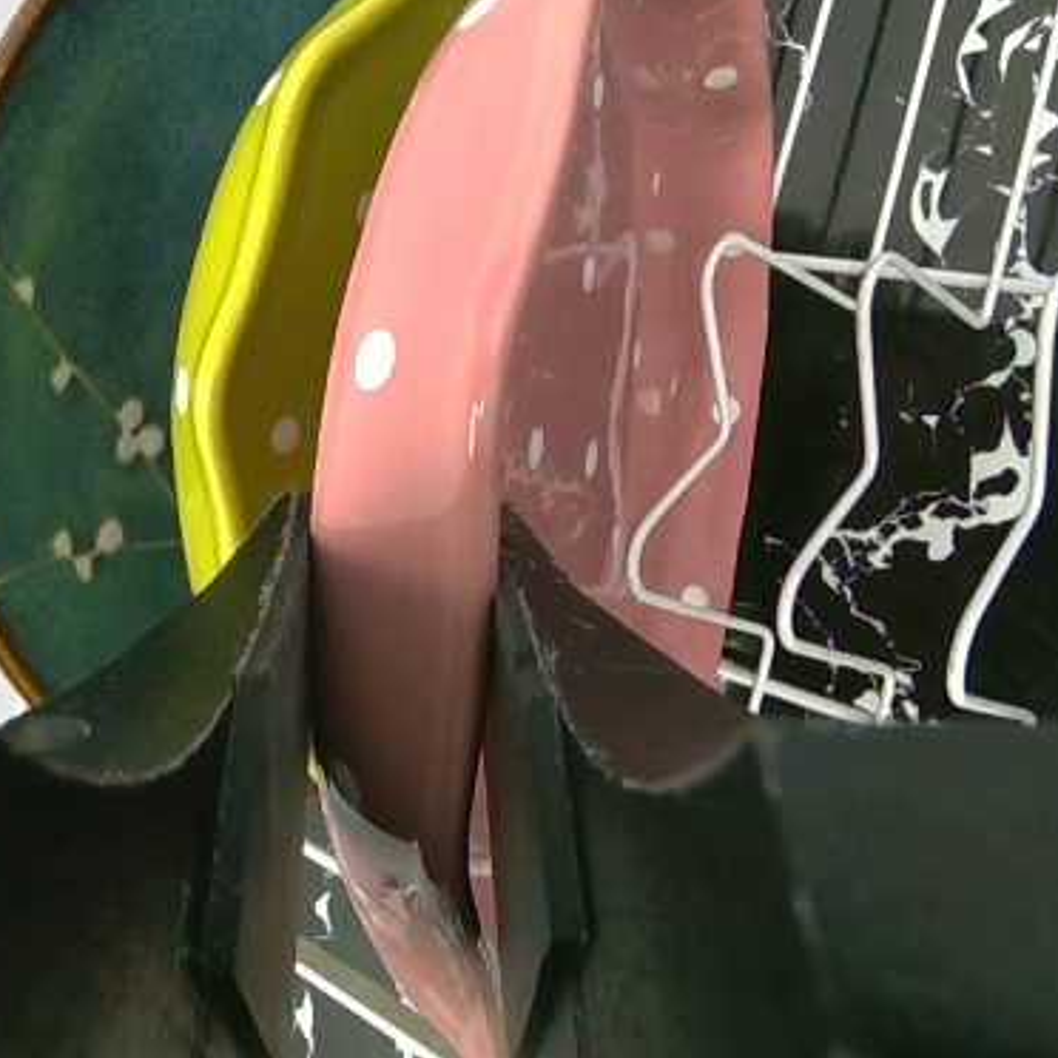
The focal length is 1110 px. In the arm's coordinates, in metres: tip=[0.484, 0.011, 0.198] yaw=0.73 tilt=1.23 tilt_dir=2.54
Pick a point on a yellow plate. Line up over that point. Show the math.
Yellow plate: pixel (282, 228)
Going straight down, the gripper lands at: (734, 614)
Gap right in the image ~ -0.017 m
Gap up in the image ~ 0.045 m
Image right, in the arm's axes = (cos(yaw), sin(yaw)) = (cos(0.73), sin(0.73)) = (0.745, 0.667)
Image up, in the arm's axes = (-sin(yaw), cos(yaw)) = (-0.667, 0.745)
Move = gap right * image right + gap up * image up = -0.017 * (0.745, 0.667) + 0.045 * (-0.667, 0.745) = (-0.043, 0.022) m
New position = tip + move = (0.484, 0.011) + (-0.043, 0.022) = (0.441, 0.033) m
Length of the move = sqrt((-0.043)**2 + 0.022**2) = 0.048 m
Lined up before the move (within 0.02 m)? 0.048 >= 0.02, so no
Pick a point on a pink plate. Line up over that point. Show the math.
Pink plate: pixel (610, 172)
Going straight down, the gripper lands at: (734, 614)
Gap right in the image ~ 0.008 m (as if seen from straight overhead; perspective puts the point's pixel left of the landing spot)
Gap up in the image ~ 0.076 m
Image right, in the arm's axes = (cos(yaw), sin(yaw)) = (cos(0.73), sin(0.73)) = (0.745, 0.667)
Image up, in the arm's axes = (-sin(yaw), cos(yaw)) = (-0.667, 0.745)
Move = gap right * image right + gap up * image up = 0.008 * (0.745, 0.667) + 0.076 * (-0.667, 0.745) = (-0.045, 0.062) m
New position = tip + move = (0.484, 0.011) + (-0.045, 0.062) = (0.439, 0.073) m
Length of the move = sqrt((-0.045)**2 + 0.062**2) = 0.077 m
Lined up before the move (within 0.02 m)? 0.077 >= 0.02, so no
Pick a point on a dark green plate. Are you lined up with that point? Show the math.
Dark green plate: pixel (129, 66)
Going straight down, the gripper lands at: (734, 614)
Gap right in the image ~ -0.050 m
Gap up in the image ~ 0.082 m
Image right, in the arm's axes = (cos(yaw), sin(yaw)) = (cos(0.73), sin(0.73)) = (0.745, 0.667)
Image up, in the arm's axes = (-sin(yaw), cos(yaw)) = (-0.667, 0.745)
Move = gap right * image right + gap up * image up = -0.050 * (0.745, 0.667) + 0.082 * (-0.667, 0.745) = (-0.092, 0.028) m
New position = tip + move = (0.484, 0.011) + (-0.092, 0.028) = (0.392, 0.039) m
Length of the move = sqrt((-0.092)**2 + 0.028**2) = 0.096 m
Lined up (within 0.02 m)? 0.096 >= 0.02, so no
